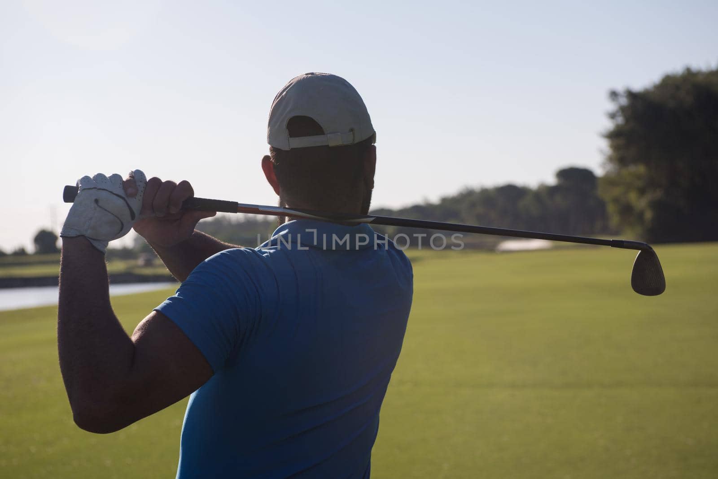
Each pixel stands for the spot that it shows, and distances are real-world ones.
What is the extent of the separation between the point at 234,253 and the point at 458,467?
259 cm

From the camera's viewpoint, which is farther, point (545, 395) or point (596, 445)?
point (545, 395)

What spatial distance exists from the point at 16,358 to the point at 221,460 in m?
7.25

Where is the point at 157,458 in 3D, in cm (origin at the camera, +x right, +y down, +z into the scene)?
(-120, 130, 354)

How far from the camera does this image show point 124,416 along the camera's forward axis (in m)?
1.01

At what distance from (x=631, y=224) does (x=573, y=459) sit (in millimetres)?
44661

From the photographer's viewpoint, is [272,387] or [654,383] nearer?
[272,387]

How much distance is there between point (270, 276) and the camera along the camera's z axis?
1.11 m

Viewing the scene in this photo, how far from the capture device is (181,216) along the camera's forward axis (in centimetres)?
144

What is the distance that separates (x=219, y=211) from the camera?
1422mm

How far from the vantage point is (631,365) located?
211 inches

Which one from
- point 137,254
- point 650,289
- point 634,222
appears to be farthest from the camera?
point 634,222

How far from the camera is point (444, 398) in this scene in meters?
4.53

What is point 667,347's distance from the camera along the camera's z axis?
6074mm

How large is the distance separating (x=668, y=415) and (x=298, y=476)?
11.6 ft

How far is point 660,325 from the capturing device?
741 centimetres

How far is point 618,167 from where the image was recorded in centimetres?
4472

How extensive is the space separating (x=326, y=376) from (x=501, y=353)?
527cm

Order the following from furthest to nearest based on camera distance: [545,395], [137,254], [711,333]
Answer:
[137,254] → [711,333] → [545,395]

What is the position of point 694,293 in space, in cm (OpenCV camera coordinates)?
(580, 94, 1033)

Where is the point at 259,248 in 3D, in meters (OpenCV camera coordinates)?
(-0.20, 0.02, 1.21)

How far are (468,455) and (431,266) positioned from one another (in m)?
19.2

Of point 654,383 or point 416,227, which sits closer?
point 416,227
